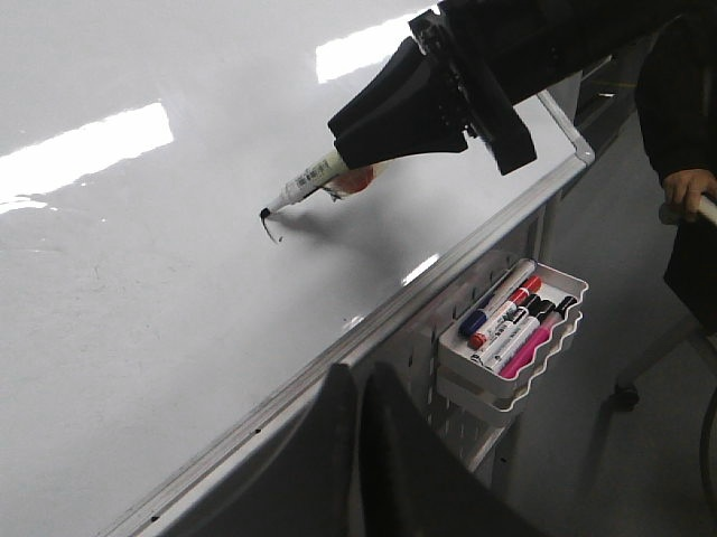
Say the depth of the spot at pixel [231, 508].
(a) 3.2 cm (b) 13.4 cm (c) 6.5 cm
(c) 6.5 cm
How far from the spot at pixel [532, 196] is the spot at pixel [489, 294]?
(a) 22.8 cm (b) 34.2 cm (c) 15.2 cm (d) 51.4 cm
(c) 15.2 cm
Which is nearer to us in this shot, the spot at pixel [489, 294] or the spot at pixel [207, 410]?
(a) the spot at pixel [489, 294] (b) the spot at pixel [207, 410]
(b) the spot at pixel [207, 410]
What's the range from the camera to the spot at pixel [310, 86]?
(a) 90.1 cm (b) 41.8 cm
(b) 41.8 cm
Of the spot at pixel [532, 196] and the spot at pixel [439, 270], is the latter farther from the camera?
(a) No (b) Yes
(a) No
